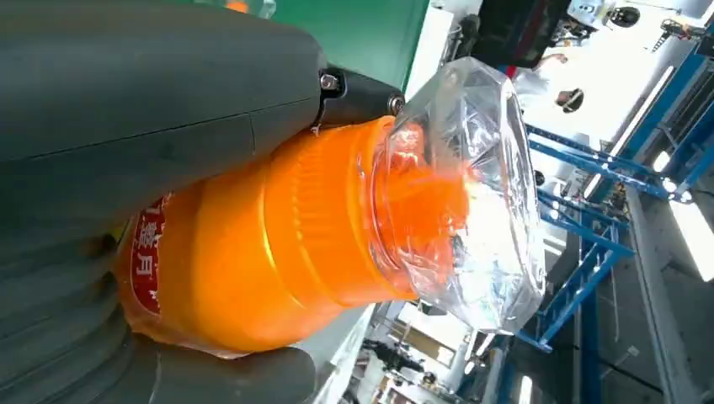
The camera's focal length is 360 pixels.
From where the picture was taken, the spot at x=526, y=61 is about 177.9 centimeters away.
